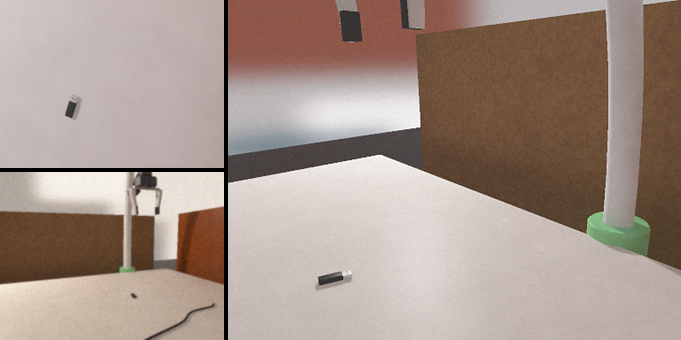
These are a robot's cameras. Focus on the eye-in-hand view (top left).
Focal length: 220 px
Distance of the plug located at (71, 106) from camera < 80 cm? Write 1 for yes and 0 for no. 1
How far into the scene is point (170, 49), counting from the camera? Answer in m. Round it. 0.37 m.
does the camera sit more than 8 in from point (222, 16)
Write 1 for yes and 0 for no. 1
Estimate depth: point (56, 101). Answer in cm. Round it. 40 cm.
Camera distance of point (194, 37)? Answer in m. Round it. 0.37 m.
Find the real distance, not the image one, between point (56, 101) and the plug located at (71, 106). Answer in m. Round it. 0.03 m.
